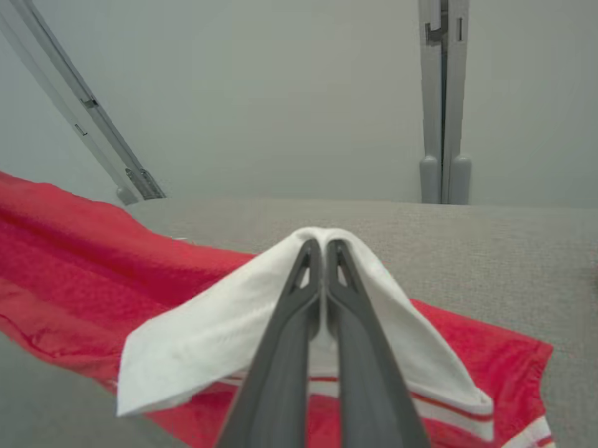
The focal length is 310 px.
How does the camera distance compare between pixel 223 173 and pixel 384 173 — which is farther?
pixel 223 173

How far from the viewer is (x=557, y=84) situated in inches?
19.58

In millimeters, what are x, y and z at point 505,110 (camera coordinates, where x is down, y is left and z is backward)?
(-214, -389, -556)

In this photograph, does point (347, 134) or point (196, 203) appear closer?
point (196, 203)

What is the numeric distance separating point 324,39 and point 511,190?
51.0cm

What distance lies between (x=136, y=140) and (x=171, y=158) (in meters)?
0.135

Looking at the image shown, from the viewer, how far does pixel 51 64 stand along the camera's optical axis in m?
0.847

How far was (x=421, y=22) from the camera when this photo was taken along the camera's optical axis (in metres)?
0.522

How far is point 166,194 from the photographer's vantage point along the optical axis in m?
1.169

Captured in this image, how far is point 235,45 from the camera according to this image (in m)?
0.685

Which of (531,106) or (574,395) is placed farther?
(531,106)

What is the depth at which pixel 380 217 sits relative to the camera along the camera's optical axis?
0.396 meters

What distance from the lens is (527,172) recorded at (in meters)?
0.610

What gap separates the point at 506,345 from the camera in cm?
21.6

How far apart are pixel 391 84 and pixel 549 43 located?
263mm

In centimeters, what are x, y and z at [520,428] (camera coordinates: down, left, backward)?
(12.5, -13.5, -17.7)

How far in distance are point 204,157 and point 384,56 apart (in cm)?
60.7

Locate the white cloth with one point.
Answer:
(212, 336)
